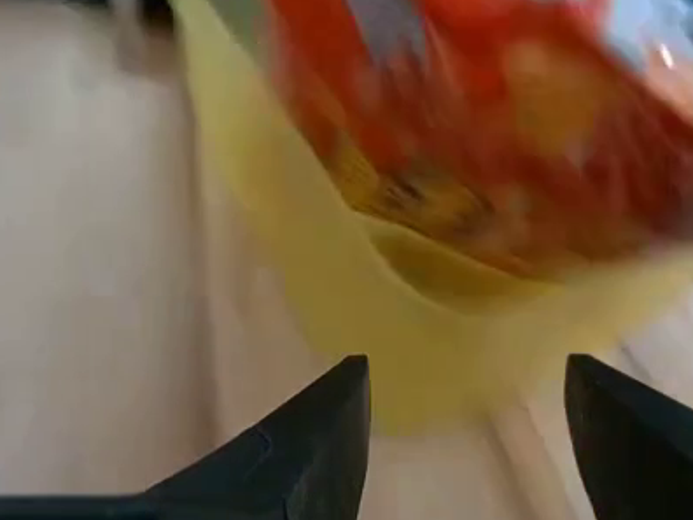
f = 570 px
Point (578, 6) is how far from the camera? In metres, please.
0.093 metres or so.

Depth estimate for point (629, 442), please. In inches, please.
Its depth is about 2.9 inches.

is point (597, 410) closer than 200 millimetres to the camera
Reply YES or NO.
YES

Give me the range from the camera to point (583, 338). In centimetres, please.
Point (583, 338) sits about 19.7 centimetres away.

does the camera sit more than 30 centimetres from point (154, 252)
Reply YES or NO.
NO

